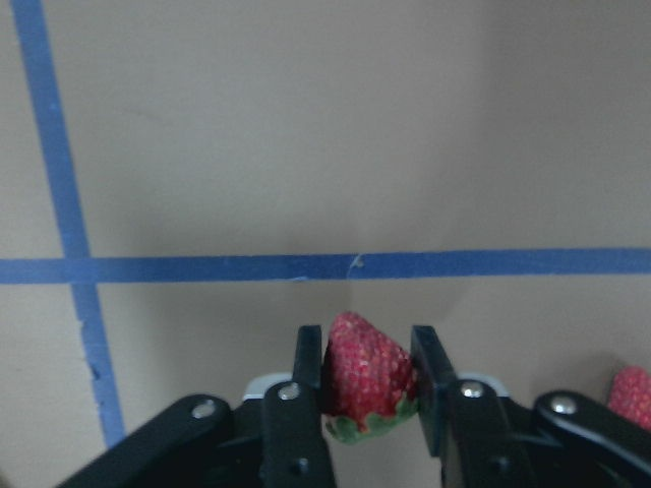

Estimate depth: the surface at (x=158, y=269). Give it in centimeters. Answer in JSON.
{"answer_cm": 17.0}

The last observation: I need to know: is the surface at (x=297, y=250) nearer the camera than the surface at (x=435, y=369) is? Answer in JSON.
{"answer": false}

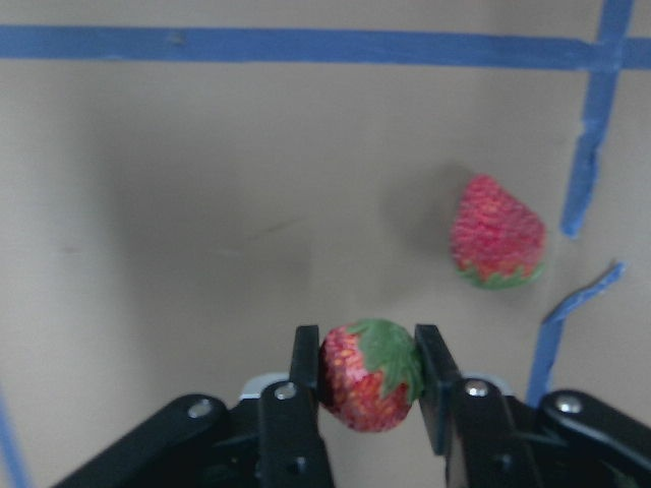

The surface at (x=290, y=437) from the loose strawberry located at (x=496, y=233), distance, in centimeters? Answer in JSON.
{"answer_cm": 9.5}

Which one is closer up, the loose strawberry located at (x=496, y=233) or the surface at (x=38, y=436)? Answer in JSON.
{"answer": "loose strawberry located at (x=496, y=233)"}

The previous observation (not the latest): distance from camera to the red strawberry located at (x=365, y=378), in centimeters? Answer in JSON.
{"answer_cm": 13.9}

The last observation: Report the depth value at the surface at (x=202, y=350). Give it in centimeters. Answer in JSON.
{"answer_cm": 19.3}

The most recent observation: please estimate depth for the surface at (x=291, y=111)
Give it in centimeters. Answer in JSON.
{"answer_cm": 15.8}

